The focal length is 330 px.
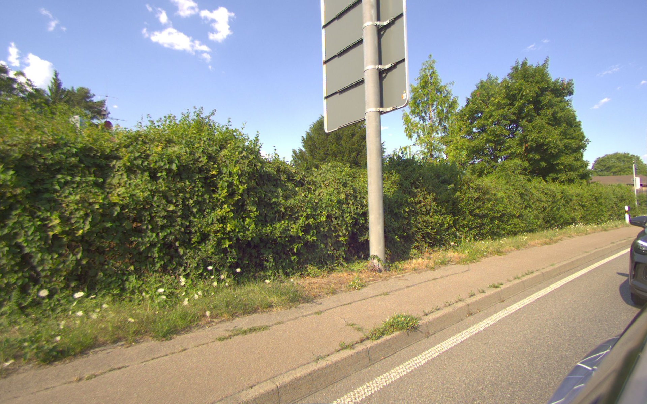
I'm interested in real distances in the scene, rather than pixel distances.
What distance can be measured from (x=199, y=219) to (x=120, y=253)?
1.06 metres

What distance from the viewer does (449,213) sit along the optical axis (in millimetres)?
9511

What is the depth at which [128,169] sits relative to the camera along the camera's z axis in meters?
4.60

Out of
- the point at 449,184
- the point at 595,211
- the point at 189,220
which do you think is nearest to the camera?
the point at 189,220

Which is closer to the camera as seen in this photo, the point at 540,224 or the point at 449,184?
the point at 449,184

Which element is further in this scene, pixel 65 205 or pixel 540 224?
pixel 540 224

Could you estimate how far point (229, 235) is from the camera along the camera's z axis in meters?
4.97

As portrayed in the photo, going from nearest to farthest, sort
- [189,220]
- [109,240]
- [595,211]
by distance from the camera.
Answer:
[109,240] → [189,220] → [595,211]

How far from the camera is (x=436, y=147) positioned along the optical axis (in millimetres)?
17338

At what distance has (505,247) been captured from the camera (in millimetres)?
9090

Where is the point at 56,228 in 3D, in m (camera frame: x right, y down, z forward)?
(-2.98, 0.33, 3.80)

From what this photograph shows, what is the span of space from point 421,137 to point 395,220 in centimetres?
1017

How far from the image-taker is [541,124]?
1969cm

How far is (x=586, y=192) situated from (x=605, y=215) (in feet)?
8.49

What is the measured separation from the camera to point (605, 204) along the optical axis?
724 inches

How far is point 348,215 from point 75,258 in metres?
4.33

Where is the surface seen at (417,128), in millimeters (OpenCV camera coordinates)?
(5093, -3473, 17407)

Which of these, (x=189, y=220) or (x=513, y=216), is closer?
(x=189, y=220)

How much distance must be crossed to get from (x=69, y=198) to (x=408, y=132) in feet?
53.1

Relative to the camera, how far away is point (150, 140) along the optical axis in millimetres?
4901

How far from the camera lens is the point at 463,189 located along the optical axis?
9.62 meters

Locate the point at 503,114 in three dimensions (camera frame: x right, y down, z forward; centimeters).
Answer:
(1198, -520, 2171)

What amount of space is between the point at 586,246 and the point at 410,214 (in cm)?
596
